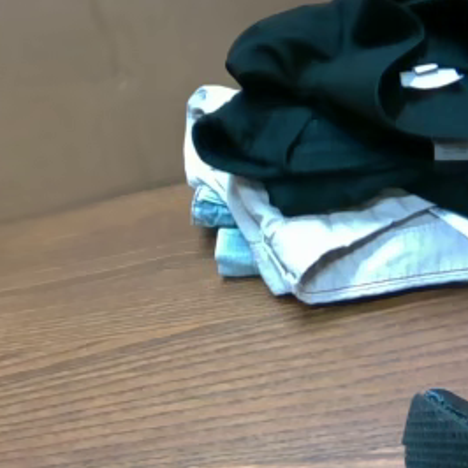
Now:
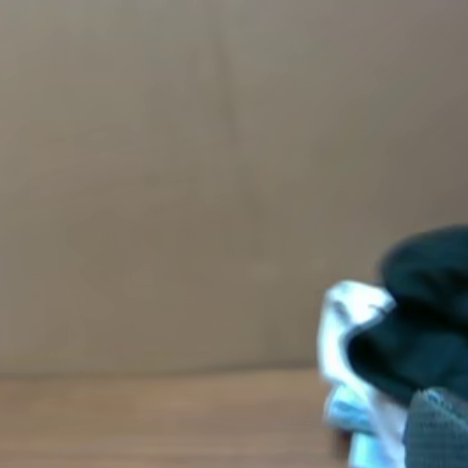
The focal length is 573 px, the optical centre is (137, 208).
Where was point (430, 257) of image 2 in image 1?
[273, 32]
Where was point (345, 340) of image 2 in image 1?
[195, 131]
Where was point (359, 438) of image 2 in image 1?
[223, 232]
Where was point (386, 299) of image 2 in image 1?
[236, 92]
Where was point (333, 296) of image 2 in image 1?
[193, 104]
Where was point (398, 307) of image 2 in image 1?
[244, 89]
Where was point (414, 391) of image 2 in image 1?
[264, 169]
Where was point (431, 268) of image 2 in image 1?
[275, 41]
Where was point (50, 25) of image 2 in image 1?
out of view
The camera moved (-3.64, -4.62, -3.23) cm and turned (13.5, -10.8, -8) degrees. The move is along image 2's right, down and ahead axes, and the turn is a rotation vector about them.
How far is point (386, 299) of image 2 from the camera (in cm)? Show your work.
Match in image 1: (236, 92)
Lens distortion: small
With the camera's turn undone = (236, 92) rotated by (-13.5, 10.8, 8) degrees = (356, 249)
Parallax in y = 249 − 299 = -50 px
Pixels from centre = 249 − 208 = 41 px
Depth = (focal length × move down − pixels from centre × move ahead) ÷ parallax = (573 × (-4.62) − 41 × (-3.23)) ÷ (-50) = (-2647.26 − (-132.43)) ÷ (-50) = -2514.83 ÷ (-50) = 50.3 cm
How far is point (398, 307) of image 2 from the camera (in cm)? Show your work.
Match in image 1: (244, 89)
Lens distortion: small
With the camera's turn undone = (244, 89) rotated by (-13.5, 10.8, 8) degrees = (365, 247)
Parallax in y = 247 − 307 = -60 px
Pixels from centre = 247 − 208 = 39 px
Depth = (focal length × move down − pixels from centre × move ahead) ÷ parallax = (573 × (-4.62) − 39 × (-3.23)) ÷ (-60) = (-2647.26 − (-125.97)) ÷ (-60) = -2521.29 ÷ (-60) = 42.0 cm
